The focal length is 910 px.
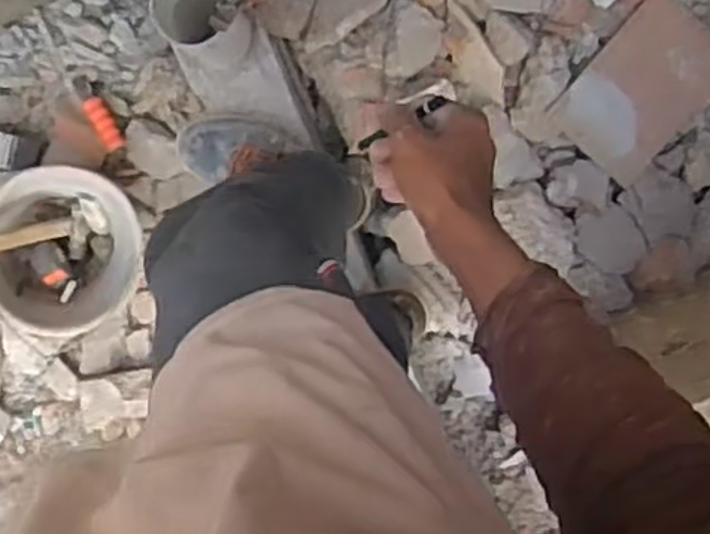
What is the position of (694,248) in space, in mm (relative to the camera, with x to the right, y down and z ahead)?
(499, -27, 1316)

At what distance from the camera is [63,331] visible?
1.48 metres

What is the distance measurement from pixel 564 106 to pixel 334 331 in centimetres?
91.3

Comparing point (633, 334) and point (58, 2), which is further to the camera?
point (58, 2)

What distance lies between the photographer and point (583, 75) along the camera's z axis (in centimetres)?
128.6

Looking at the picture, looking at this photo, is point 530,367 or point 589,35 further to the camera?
point 589,35

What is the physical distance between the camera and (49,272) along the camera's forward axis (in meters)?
1.42

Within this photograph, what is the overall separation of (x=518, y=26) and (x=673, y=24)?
21.6cm

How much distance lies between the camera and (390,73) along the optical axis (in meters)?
1.32

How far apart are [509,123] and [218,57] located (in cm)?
42.7

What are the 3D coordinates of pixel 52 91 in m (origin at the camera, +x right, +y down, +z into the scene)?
(-0.479, -0.279, 1.457)

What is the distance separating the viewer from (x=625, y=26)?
4.147 ft

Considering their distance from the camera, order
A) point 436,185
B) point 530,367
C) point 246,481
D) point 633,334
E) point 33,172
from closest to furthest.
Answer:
1. point 246,481
2. point 530,367
3. point 436,185
4. point 633,334
5. point 33,172

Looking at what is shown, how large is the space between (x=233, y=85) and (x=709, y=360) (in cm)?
72.6

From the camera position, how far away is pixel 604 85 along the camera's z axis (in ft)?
4.20

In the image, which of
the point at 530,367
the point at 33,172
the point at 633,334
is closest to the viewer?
the point at 530,367

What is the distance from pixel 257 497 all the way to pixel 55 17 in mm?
1260

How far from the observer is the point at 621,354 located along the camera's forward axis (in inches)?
17.57

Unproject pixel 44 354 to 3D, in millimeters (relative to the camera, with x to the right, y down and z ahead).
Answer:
(-506, 142, 1498)

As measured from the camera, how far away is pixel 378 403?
0.44 metres

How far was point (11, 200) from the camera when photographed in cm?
133.6

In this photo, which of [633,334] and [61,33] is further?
[61,33]

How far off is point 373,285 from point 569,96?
395mm
